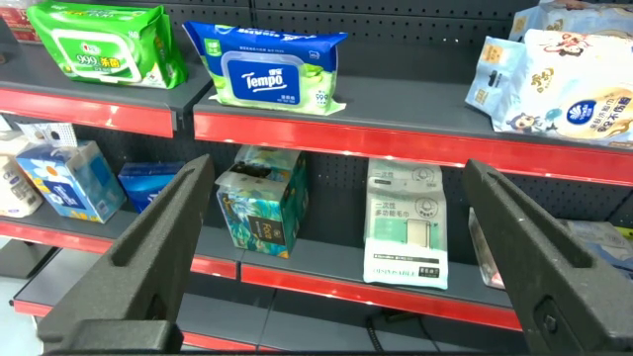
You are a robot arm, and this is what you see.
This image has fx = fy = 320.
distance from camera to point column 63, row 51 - 47 cm.
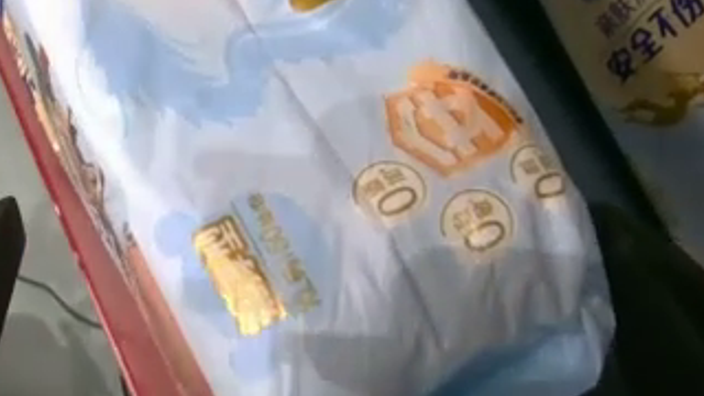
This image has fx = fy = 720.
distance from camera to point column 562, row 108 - 24 cm.
